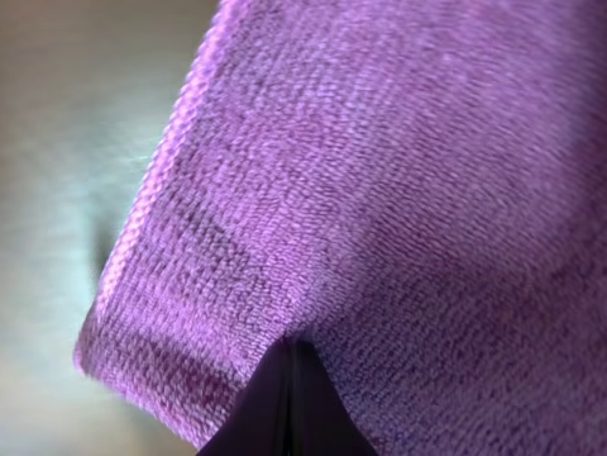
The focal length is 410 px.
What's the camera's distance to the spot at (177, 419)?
10.4 centimetres.

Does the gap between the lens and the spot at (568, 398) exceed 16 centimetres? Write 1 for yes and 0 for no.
0

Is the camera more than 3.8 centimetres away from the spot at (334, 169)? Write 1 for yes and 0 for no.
1

